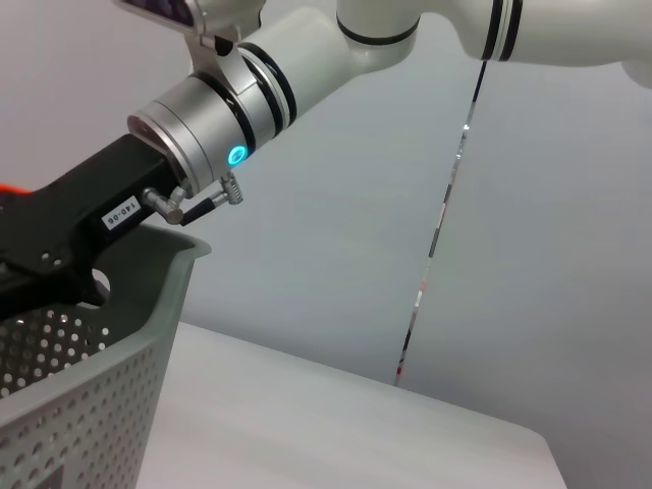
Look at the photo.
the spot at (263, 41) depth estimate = 39 cm
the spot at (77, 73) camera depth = 88 cm
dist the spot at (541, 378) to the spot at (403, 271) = 23 cm
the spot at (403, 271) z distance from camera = 88 cm
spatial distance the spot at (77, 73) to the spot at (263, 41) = 59 cm
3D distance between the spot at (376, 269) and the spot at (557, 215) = 25 cm
